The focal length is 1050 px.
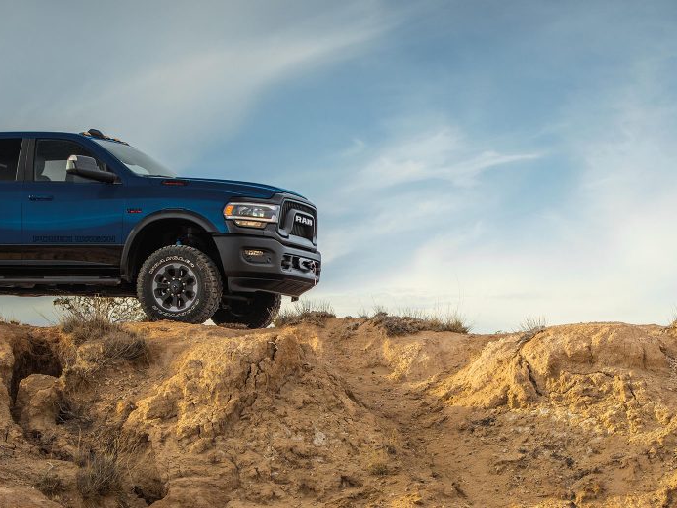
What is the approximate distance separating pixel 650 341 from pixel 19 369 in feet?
20.7

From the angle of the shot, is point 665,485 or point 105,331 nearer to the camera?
point 665,485

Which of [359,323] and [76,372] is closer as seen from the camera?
[76,372]

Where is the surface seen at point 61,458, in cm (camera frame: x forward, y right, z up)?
(922, -249, -184)

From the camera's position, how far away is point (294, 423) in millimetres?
9731

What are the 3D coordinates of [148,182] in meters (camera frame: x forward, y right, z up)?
(11.44, -2.11, 0.80)

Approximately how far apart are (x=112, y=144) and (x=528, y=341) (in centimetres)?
524

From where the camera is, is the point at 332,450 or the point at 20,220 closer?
the point at 332,450

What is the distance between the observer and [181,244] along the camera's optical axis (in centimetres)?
1142

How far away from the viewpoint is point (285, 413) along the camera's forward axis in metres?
9.83

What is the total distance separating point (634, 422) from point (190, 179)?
5242 mm

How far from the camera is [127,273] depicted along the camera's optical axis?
11408mm

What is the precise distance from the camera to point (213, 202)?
11320 millimetres

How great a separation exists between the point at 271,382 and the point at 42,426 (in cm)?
220

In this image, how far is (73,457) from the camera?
9.21 metres

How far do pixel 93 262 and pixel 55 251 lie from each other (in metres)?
0.46

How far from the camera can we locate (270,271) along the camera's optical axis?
36.8 feet

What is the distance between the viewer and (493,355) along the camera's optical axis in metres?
10.9

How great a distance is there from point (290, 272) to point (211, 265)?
2.93ft

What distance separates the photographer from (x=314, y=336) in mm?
12301

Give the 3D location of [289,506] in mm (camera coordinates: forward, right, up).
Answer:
(8852, -416, -2138)
